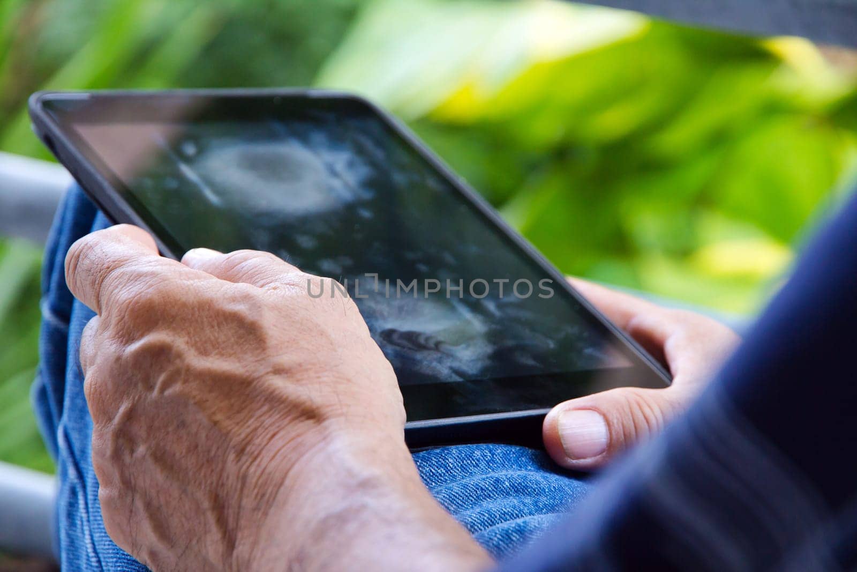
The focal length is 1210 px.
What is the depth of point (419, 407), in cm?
34.9
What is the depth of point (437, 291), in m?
0.399
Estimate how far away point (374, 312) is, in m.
0.376
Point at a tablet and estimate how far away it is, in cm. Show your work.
Pixel: (356, 236)
Endpoints: (35, 94), (665, 386)
Size in pixels = √((665 - 35)² + (386 - 94)²) = 694 px
Physical size ≈ 23.0 cm
Distance = focal length × physical size / size in pixels = 1210 × 23.0 / 694 = 40.1 cm
